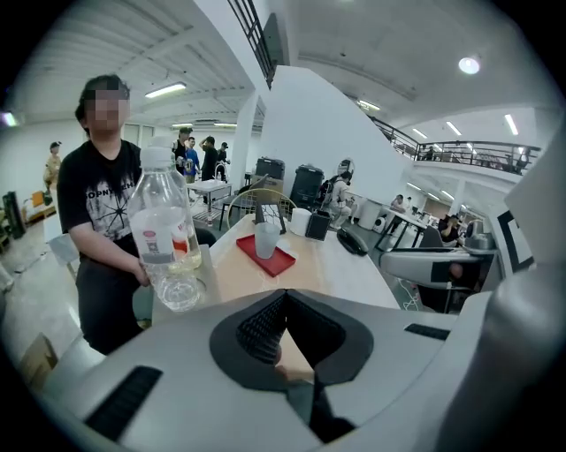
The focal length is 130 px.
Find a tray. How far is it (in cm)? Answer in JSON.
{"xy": [274, 266], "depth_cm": 39.3}
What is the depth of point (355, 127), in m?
2.594
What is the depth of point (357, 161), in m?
2.889
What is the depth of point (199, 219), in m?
2.054
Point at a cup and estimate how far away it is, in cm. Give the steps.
Position in the image: (266, 231)
Opposite edges: (267, 222), (267, 258)
Apparent size = 258 − 222 = 36 px
Physical size ≈ 11.2 cm
Distance from the camera = focal length × physical size ÷ apparent size = 130 × 11.2 ÷ 36 = 40.4 cm
